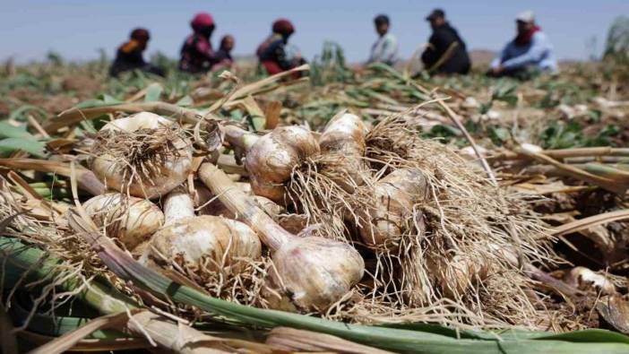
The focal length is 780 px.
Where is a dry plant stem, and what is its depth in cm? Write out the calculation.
Pixel: (122, 107)
Edges: (43, 124), (197, 111)
Apparent span = √((197 - 43)² + (124 - 111)²) = 155 px
True span ≈ 11.2 cm
Depth = focal length × true span / apparent span = 780 × 11.2 / 155 = 56.4 cm
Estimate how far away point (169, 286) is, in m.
0.40
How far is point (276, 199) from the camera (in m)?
0.48
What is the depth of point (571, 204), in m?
0.64
